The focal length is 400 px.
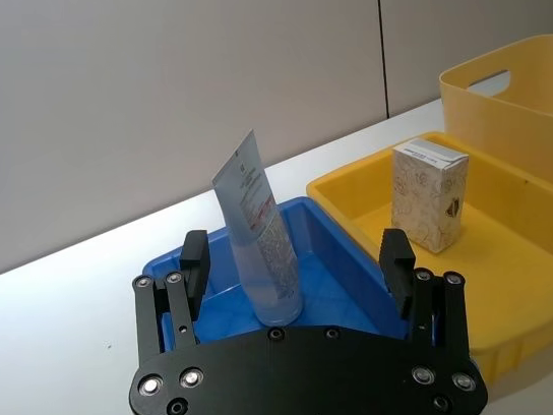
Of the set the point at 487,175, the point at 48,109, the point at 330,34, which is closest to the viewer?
the point at 487,175

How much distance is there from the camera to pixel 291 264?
320 millimetres

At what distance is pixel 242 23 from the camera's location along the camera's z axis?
477 mm

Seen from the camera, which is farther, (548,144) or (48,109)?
(48,109)

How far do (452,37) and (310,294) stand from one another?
18.97 inches

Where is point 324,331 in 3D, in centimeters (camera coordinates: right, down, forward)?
(1.5, 3.8, 12.4)

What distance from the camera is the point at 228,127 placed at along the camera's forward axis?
1.771 feet

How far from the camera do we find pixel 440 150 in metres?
0.35

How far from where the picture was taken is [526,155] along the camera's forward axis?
1.238ft

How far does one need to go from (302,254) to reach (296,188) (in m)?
0.13

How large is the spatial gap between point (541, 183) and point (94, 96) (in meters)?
0.47

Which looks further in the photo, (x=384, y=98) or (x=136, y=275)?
(x=384, y=98)

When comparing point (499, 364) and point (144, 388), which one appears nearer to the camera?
point (144, 388)

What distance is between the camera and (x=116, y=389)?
353 mm

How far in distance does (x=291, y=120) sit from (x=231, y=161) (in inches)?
13.03

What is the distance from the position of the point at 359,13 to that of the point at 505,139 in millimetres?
266

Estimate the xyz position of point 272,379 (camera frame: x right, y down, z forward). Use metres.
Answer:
(-0.001, 0.047, 0.110)

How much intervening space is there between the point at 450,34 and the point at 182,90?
1.379 feet

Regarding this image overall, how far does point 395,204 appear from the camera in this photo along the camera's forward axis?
15.88 inches

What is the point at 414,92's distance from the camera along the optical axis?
0.63 metres

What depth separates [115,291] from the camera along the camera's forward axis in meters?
0.45

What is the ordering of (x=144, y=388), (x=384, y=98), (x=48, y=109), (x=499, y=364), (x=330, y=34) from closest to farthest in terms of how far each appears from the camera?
(x=144, y=388), (x=499, y=364), (x=48, y=109), (x=330, y=34), (x=384, y=98)

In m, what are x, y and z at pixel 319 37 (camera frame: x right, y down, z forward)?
(0.058, -0.227, 0.525)
